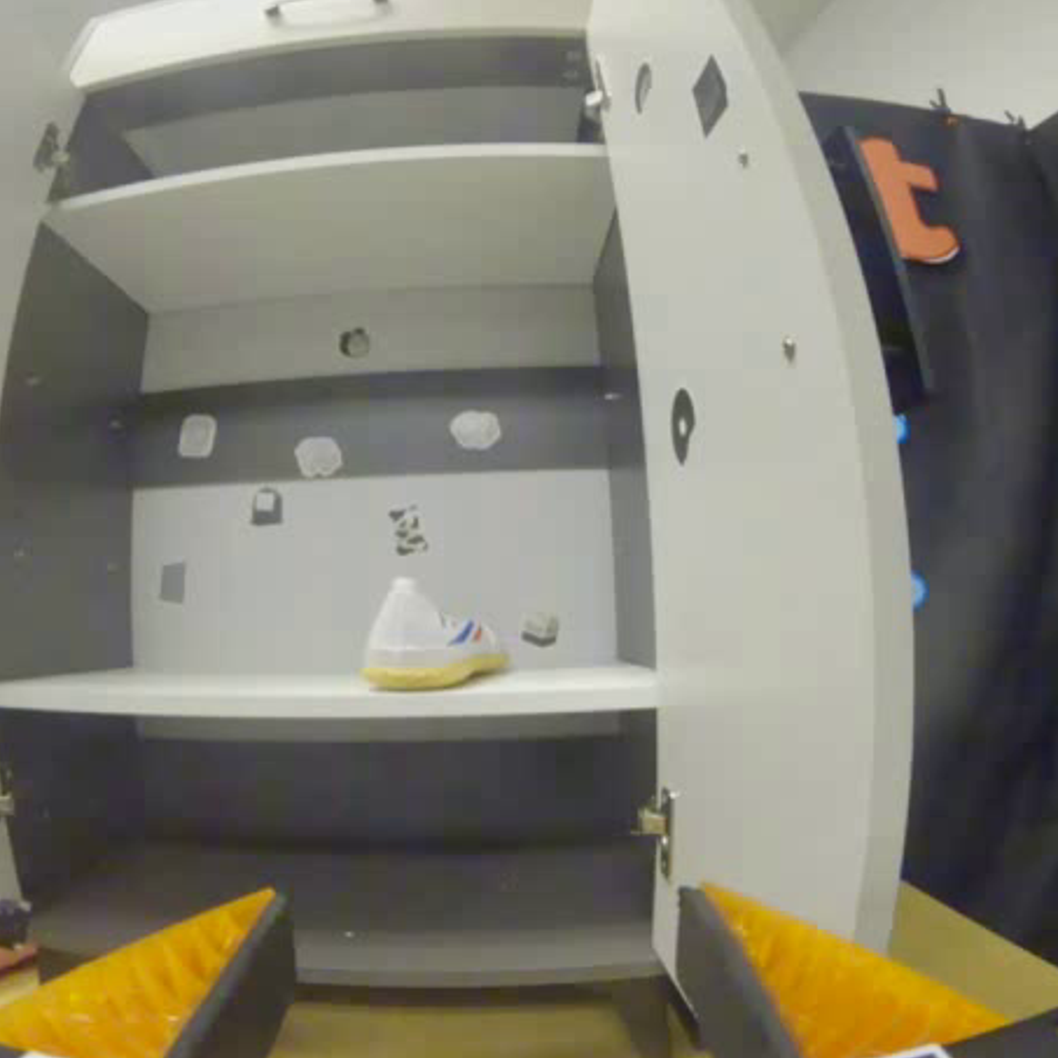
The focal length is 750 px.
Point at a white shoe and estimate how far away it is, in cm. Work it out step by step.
Pixel: (435, 648)
Opposite edges: (373, 622), (478, 674)
Size in the image = √((478 − 373)² + (674 − 622)²) = 117 px
Actual size ≈ 7.8 cm
Depth = focal length × actual size ÷ size in the image = 750 × 7.8 ÷ 117 = 50.0 cm
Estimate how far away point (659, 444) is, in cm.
42.6
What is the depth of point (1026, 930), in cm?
87.9
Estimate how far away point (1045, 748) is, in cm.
89.1
